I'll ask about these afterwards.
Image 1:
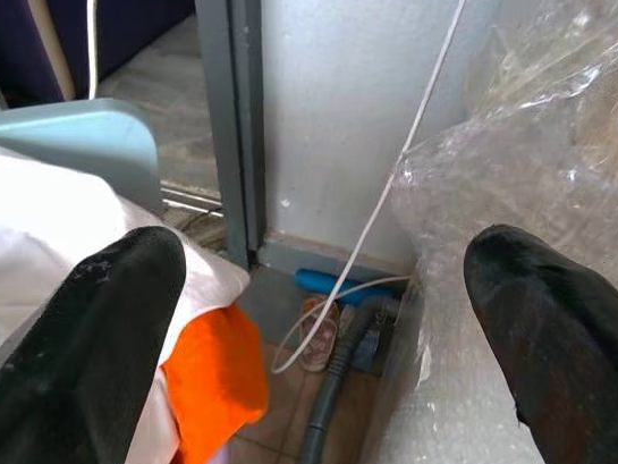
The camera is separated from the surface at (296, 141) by 840 mm.
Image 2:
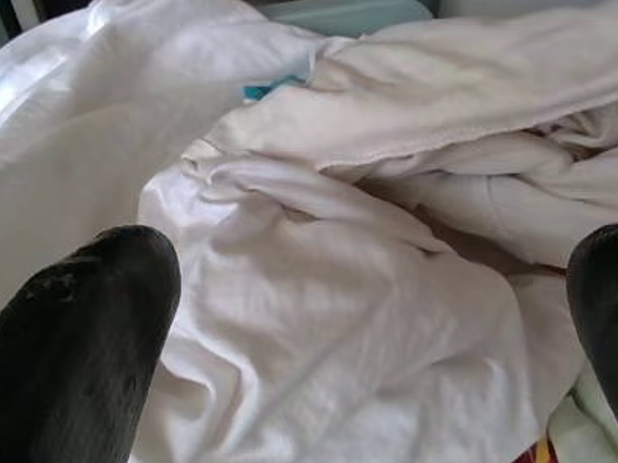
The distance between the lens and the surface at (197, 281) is 186 mm.
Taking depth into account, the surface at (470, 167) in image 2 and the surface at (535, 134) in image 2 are 27 mm apart.
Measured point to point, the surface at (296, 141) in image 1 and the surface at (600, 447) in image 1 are 803 mm apart.
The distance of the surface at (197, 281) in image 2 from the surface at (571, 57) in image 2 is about 150 mm.
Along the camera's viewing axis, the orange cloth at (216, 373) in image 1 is 249 mm out.
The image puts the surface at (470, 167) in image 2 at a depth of 247 mm.
